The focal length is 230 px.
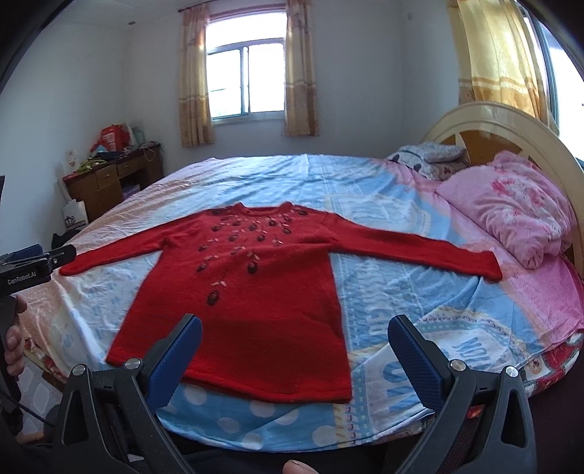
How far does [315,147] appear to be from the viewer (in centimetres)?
215.6

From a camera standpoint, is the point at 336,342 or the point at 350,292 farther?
the point at 350,292

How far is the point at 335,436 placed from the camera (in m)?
0.189

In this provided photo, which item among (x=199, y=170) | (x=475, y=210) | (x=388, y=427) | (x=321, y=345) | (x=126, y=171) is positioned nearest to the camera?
(x=388, y=427)

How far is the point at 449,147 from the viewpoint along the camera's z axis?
3.496 ft

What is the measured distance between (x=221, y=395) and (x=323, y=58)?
2613mm

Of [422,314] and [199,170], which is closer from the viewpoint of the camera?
[422,314]

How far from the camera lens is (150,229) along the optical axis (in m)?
0.550

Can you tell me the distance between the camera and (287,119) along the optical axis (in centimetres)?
197.5

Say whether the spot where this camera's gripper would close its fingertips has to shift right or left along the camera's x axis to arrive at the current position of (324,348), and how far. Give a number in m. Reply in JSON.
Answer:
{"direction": "right", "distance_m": 0.040}

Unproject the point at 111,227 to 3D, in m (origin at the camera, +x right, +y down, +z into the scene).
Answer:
(-0.619, -0.082, 0.580)

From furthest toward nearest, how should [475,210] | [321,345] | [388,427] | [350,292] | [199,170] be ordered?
[199,170] → [475,210] → [350,292] → [321,345] → [388,427]

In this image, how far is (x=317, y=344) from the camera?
0.906ft

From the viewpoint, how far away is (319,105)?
1.928 m

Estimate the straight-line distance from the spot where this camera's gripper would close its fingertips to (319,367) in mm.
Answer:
165

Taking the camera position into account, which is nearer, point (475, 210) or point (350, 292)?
point (350, 292)

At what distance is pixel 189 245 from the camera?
18.43 inches

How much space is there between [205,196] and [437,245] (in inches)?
29.96

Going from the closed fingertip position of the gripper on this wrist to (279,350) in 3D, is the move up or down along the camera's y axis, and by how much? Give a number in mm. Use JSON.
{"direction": "down", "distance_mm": 91}

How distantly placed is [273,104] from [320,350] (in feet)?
8.041

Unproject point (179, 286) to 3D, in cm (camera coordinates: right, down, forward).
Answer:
(-19.8, 6.2, 35.6)

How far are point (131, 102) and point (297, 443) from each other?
337.7cm

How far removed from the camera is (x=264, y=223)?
0.557 metres

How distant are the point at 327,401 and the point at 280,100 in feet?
8.279

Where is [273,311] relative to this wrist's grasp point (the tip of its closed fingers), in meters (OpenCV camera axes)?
(-0.029, 0.050, 0.189)

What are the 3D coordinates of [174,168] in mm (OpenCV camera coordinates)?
(-1425, -991, 2311)

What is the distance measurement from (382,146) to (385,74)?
33.34 inches
